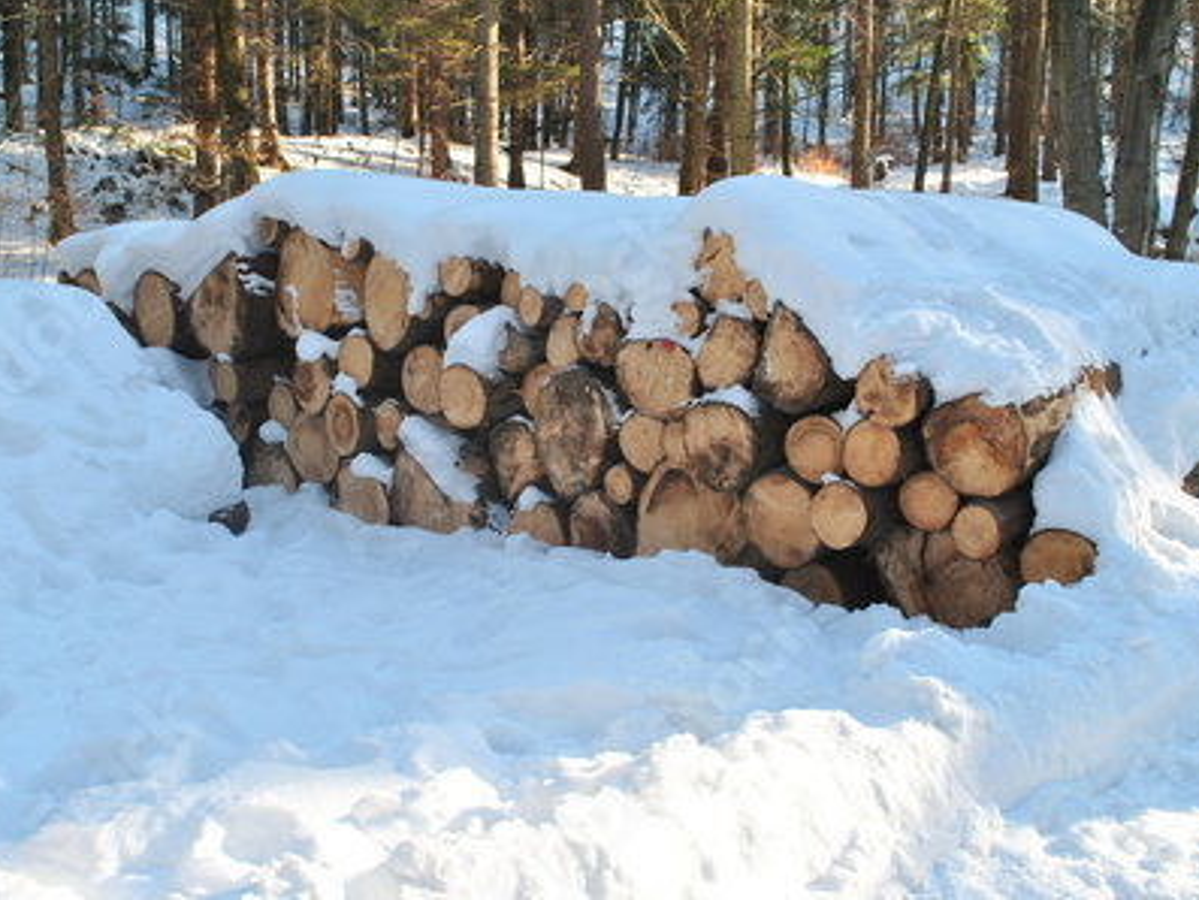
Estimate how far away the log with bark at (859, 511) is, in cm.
334.8
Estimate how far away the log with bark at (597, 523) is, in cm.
396.5
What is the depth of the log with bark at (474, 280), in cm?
425.8
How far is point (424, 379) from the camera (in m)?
4.438
